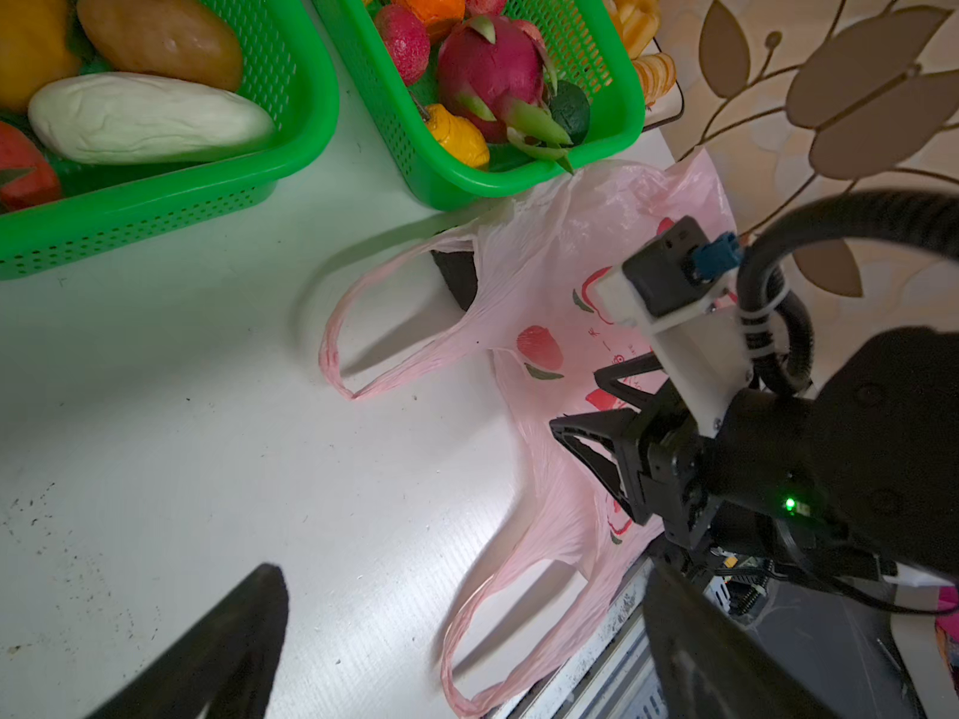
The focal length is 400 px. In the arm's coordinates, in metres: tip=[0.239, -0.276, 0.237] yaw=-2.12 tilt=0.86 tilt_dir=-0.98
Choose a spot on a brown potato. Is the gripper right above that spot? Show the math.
Brown potato: at (166, 38)
Where the gripper would land: (327, 524)
Offset right in the image ≈ -0.131 m
Offset up in the image ≈ 0.276 m
Image right, in the arm's axes = (cos(yaw), sin(yaw)) = (cos(-2.12), sin(-2.12)) = (-0.522, -0.853)
Image up, in the arm's axes = (-sin(yaw), cos(yaw)) = (0.853, -0.522)
Move = offset right × image right + offset up × image up = -0.131 × (-0.522, -0.853) + 0.276 × (0.853, -0.522) = (0.304, -0.032) m
New position = tip + move = (0.239, -0.276) + (0.304, -0.032) = (0.543, -0.308) m
Length of the move = √(0.304² + (-0.032)²) = 0.306 m
Lined up (within 0.02 m)? 0.306 ≥ 0.02, so no
